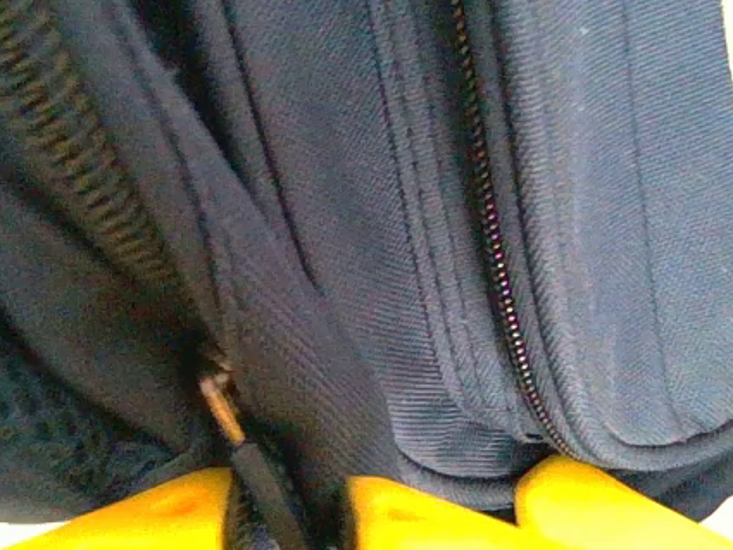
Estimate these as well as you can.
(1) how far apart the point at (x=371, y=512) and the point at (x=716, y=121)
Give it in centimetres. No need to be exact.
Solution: The distance separating the point at (x=371, y=512) and the point at (x=716, y=121) is roughly 9 centimetres.
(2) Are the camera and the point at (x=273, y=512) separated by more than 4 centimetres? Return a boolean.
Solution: true
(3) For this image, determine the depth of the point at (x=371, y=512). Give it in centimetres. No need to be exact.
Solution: The camera sees the point at (x=371, y=512) at a depth of 8 centimetres.
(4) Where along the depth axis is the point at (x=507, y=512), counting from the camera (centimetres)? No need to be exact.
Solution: From the lens, the point at (x=507, y=512) is about 15 centimetres away.
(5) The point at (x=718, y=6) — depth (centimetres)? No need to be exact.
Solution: The point at (x=718, y=6) has a depth from the camera of 11 centimetres.
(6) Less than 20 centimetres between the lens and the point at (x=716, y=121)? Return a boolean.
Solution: true
